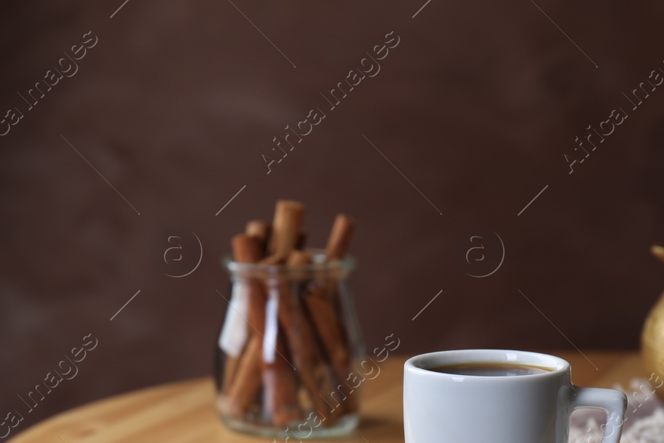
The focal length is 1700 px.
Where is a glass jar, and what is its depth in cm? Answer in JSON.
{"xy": [289, 348], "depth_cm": 84.8}
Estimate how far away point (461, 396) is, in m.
0.606
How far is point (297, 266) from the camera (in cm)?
84.8
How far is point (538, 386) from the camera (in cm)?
60.7
